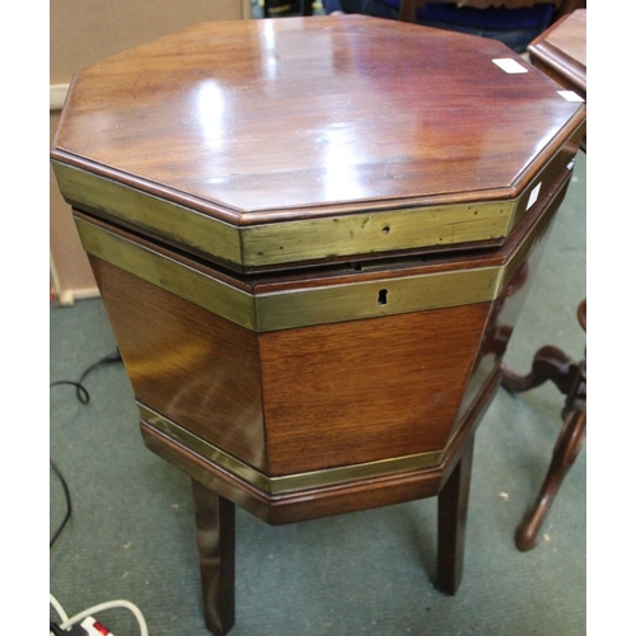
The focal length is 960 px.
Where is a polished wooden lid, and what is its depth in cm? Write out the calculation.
Position in the image: (312, 138)
Edge pixels: (56, 141), (575, 134)
Apparent span = sqrt((575 - 56)^2 + (141 - 134)^2) = 519 px
Actual span ≈ 46.0 cm
Depth = focal length * actual span / apparent span = 960 * 46.0 / 519 = 85.1 cm
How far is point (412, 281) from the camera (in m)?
0.813
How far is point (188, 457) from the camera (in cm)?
97.4
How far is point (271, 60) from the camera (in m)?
0.989
